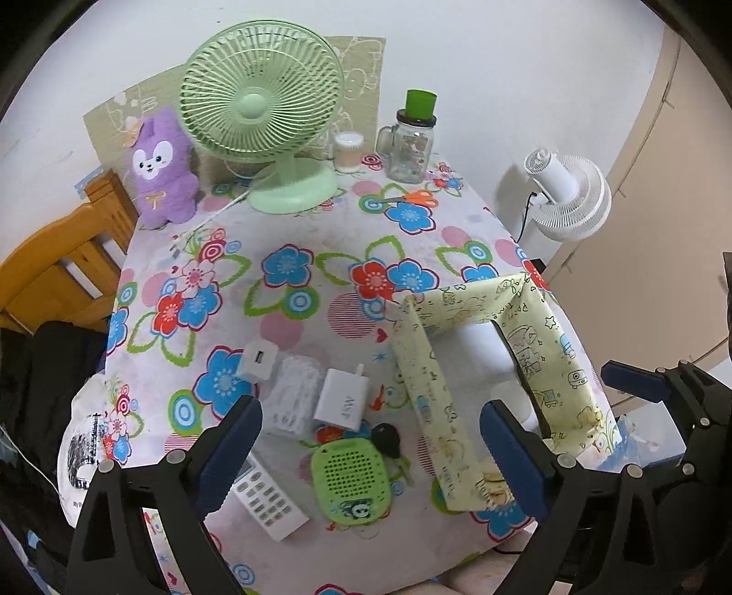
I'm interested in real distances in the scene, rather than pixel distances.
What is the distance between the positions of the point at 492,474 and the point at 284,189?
508mm

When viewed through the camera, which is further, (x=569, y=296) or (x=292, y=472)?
(x=569, y=296)

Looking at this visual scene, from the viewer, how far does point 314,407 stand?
27.8 centimetres

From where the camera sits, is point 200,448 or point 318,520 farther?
point 318,520

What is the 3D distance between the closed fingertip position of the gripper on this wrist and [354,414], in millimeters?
146

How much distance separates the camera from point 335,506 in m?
0.232

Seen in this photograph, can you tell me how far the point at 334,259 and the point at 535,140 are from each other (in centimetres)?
76.3

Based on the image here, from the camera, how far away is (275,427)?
0.867 feet

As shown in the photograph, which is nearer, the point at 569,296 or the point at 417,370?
the point at 417,370

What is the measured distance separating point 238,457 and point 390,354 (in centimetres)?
25.1

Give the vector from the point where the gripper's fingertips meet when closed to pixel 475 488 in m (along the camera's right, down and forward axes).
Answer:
(0.081, 0.093, 0.043)

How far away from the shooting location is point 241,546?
0.659 ft

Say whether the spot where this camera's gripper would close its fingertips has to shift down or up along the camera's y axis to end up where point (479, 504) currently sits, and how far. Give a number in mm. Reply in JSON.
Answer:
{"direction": "down", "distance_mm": 108}

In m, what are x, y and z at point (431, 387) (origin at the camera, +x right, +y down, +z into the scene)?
(0.050, 0.055, 0.217)

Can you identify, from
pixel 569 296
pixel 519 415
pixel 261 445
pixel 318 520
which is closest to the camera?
pixel 318 520

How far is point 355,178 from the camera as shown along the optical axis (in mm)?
502

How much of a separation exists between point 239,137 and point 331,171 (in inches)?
9.40

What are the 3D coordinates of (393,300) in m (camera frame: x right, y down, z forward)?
(0.031, -0.024, 0.363)

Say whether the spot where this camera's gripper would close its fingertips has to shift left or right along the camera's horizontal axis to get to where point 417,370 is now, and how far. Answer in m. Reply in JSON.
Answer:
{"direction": "right", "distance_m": 0.043}

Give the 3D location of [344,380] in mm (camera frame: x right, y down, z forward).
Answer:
(-25, 61, 281)

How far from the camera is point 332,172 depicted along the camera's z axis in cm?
48.2

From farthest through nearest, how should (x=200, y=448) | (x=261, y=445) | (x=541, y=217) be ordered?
(x=541, y=217) > (x=261, y=445) > (x=200, y=448)

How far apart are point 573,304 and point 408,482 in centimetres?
141.3

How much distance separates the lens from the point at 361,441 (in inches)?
10.50

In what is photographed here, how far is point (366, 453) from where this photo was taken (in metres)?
0.260

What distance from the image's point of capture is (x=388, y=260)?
1.307 feet

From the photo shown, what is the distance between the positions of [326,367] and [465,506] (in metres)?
0.208
